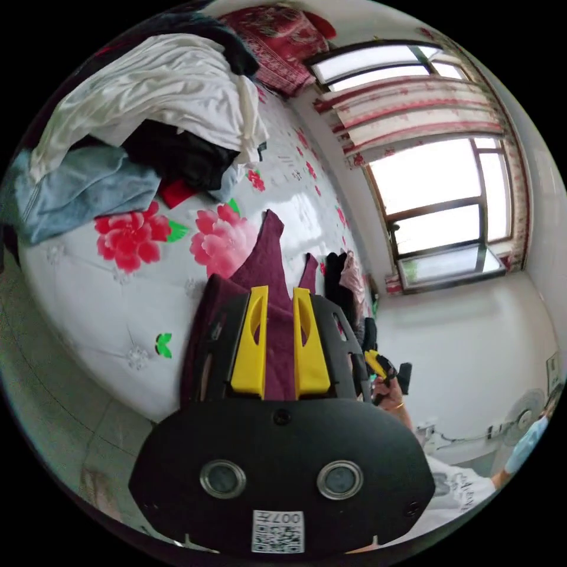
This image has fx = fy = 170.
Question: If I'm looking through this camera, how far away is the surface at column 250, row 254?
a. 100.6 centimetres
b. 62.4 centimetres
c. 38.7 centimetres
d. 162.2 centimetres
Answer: c.

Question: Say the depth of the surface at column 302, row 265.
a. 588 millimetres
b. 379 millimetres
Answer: a.

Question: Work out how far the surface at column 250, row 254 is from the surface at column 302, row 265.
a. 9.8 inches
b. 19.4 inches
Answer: a.

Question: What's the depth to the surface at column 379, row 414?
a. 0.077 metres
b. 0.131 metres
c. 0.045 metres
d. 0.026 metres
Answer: c.

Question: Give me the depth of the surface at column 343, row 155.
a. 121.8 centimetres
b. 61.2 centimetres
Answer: a.

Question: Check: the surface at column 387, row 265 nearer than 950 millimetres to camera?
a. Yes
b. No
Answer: b.

